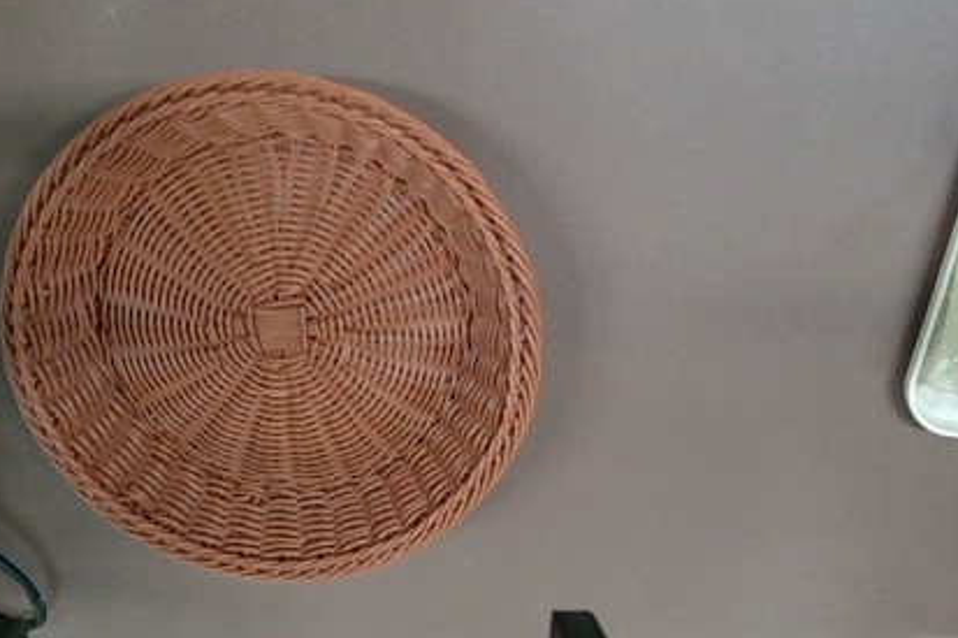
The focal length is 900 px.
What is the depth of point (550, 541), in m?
0.58
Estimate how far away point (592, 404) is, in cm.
54.9
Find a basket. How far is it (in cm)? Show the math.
Location: (272, 312)
Opposite edges: (3, 325), (539, 325)
Apparent size = 539 - 3 = 536 px
Actual size ≈ 28.7 cm
Depth = focal length · actual size / apparent size = 900 · 28.7 / 536 = 48.2 cm
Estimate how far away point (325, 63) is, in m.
0.49
